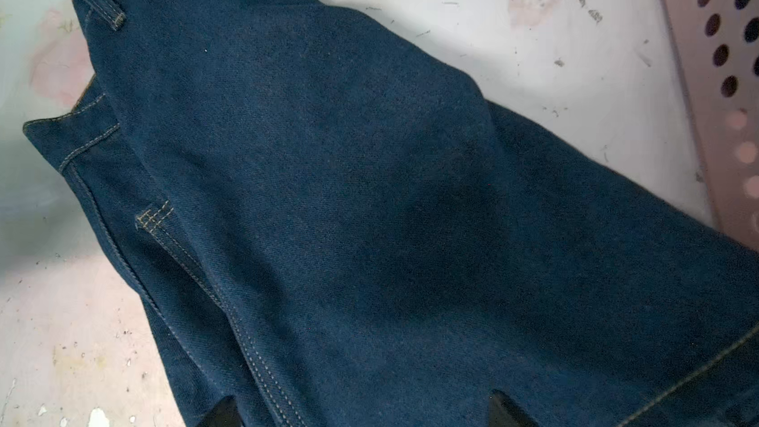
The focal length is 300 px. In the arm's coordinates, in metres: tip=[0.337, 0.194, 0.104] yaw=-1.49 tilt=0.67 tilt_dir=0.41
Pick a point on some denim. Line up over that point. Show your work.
Denim: pixel (373, 252)
Going straight down, the gripper lands at: (386, 361)
Gap right in the picture ≈ -0.006 m
Gap up in the picture ≈ 0.053 m
Picture right, in the arm's axes = (cos(yaw), sin(yaw)) = (cos(-1.49), sin(-1.49)) = (0.081, -0.997)
Picture up, in the arm's axes = (-sin(yaw), cos(yaw)) = (0.997, 0.081)
Move = gap right × picture right + gap up × picture up = -0.006 × (0.081, -0.997) + 0.053 × (0.997, 0.081) = (0.052, 0.010) m
Goal = tip + move = (0.337, 0.194) + (0.052, 0.010) = (0.389, 0.204) m
Distance to move = √(0.052² + 0.010²) = 0.053 m
Lined up before moving (within 0.02 m)? 0.053 ≥ 0.02, so no
